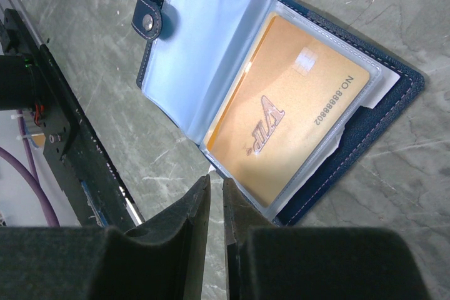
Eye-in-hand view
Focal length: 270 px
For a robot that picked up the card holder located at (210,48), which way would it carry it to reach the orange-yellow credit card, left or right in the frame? right
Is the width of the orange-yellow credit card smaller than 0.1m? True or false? true
